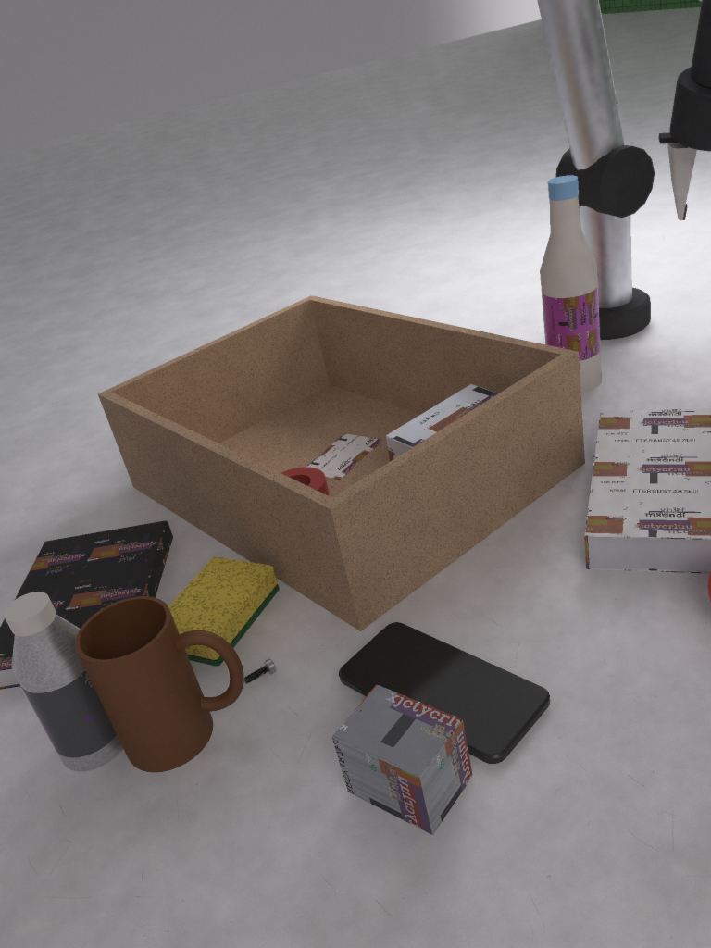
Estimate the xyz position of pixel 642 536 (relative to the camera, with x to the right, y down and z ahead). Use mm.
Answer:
(225, 49, 654)

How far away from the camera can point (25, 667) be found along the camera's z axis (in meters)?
0.556

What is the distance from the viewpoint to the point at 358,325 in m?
0.980

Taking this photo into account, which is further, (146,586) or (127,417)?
(127,417)

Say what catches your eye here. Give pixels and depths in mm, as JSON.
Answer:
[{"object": "sponge", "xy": [223, 603], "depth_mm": 694}, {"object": "box", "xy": [404, 757], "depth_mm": 491}]

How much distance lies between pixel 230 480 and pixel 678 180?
21.14 inches

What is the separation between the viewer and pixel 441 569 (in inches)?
28.32

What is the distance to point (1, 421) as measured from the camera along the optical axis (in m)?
1.205

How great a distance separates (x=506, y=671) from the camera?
595mm

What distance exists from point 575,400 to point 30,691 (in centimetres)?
52.3

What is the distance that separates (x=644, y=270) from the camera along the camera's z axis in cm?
123.2

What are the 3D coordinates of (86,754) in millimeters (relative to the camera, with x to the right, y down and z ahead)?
(-191, 200, 594)

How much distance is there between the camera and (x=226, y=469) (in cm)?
72.7

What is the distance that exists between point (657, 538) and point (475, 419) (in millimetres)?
171

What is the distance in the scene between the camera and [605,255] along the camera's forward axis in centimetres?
101.5

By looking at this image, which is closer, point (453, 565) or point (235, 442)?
point (453, 565)

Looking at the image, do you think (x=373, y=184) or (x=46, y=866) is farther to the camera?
(x=373, y=184)

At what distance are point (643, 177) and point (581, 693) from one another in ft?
2.156
